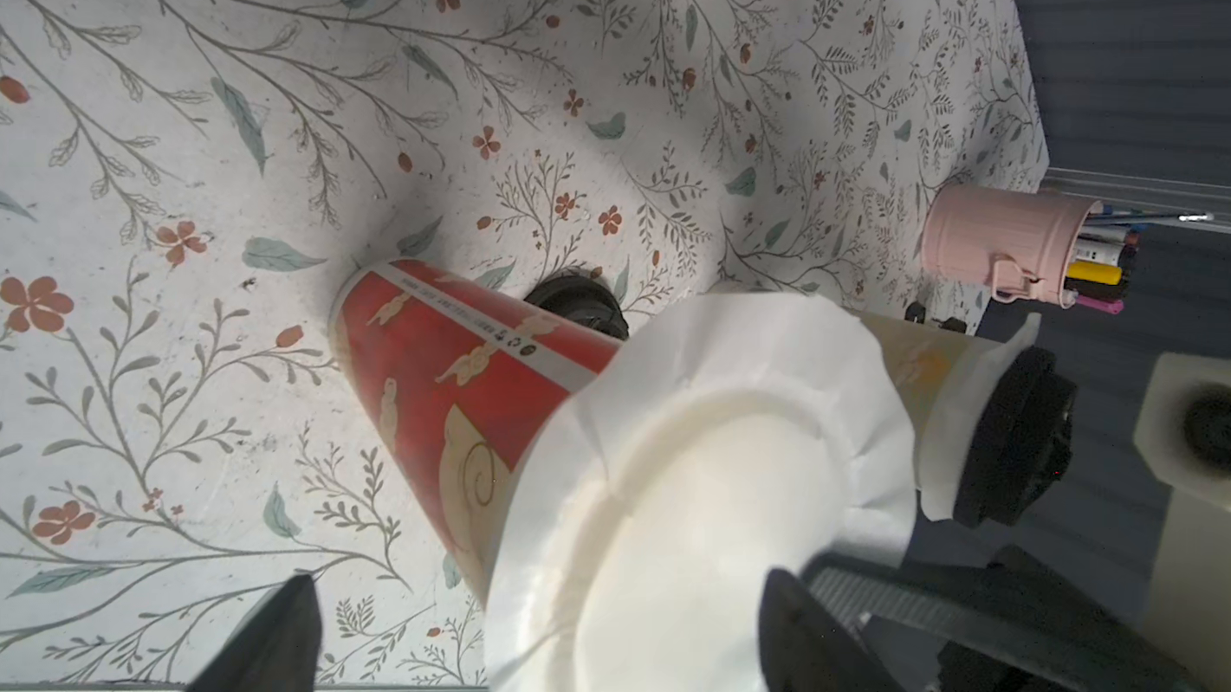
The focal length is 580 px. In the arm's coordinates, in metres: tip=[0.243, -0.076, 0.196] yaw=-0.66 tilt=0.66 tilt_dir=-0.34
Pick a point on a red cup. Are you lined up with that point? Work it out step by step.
Red cup: pixel (463, 363)
Going straight down, the gripper lands at: (264, 300)
Error right in the picture ≈ 0.028 m
Error up in the picture ≈ 0.006 m (measured in the arm's xy plane; from this camera angle, the point appears below the landing spot)
Picture right, in the arm's axes = (cos(yaw), sin(yaw)) = (cos(-0.66), sin(-0.66)) = (0.790, -0.613)
Picture up, in the arm's axes = (-sin(yaw), cos(yaw)) = (0.613, 0.790)
Move = error right × picture right + error up × picture up = 0.028 × (0.790, -0.613) + 0.006 × (0.613, 0.790) = (0.026, -0.012) m
Goal = tip + move = (0.243, -0.076) + (0.026, -0.012) = (0.269, -0.088) m
Distance to move = √(0.026² + (-0.012)²) = 0.029 m
Lined up (within 0.02 m)? 0.029 ≥ 0.02, so no
